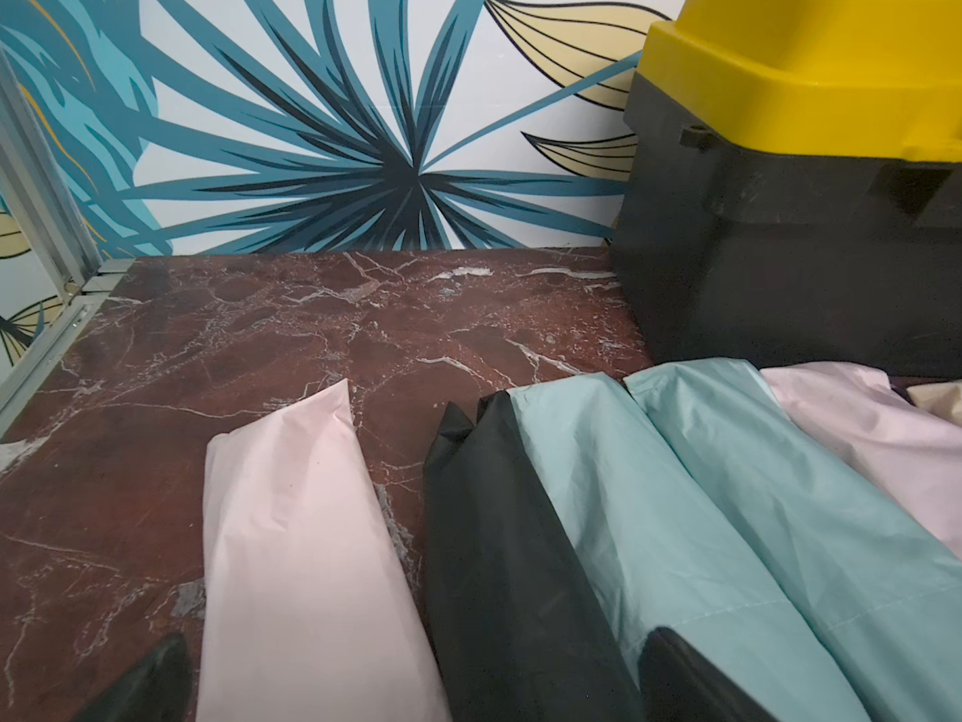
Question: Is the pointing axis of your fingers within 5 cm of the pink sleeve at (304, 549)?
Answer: Nope

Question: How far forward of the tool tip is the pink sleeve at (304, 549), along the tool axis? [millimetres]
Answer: The axial distance from the jaws to the pink sleeve at (304, 549) is 78 mm.

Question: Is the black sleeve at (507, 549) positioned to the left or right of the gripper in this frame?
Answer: With respect to the fingers, the black sleeve at (507, 549) is located on the right.

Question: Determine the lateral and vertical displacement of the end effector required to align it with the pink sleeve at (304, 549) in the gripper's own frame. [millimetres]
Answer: The sideways and vertical offset from the gripper's axis to the pink sleeve at (304, 549) is 47 mm to the left and 52 mm down.

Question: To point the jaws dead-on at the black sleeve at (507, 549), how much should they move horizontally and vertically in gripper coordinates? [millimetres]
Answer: The in-plane displacement from the gripper axis to the black sleeve at (507, 549) amounts to 32 mm to the right and 32 mm down.

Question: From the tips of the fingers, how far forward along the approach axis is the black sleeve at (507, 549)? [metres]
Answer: Measured along the approach axis, the fingertips are short of the black sleeve at (507, 549) by 0.057 m.

